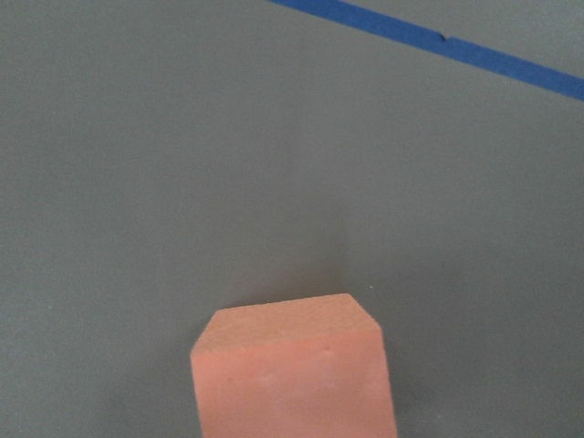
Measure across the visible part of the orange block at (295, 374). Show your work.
Real size: about 5.8 cm
Endpoints: (195, 387), (385, 363)
Size in the image = sqrt((385 - 195)^2 + (387 - 363)^2) = 192 px
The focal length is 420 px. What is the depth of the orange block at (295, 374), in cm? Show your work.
Depth = focal length * real size / size in the image = 420 * 5.8 / 192 = 12.7 cm
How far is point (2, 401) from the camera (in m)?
0.187
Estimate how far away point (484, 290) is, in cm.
20.0
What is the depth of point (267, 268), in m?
0.193
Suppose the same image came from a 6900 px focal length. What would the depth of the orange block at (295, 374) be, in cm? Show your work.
Depth = focal length * real size / size in the image = 6900 * 5.8 / 192 = 208.4 cm
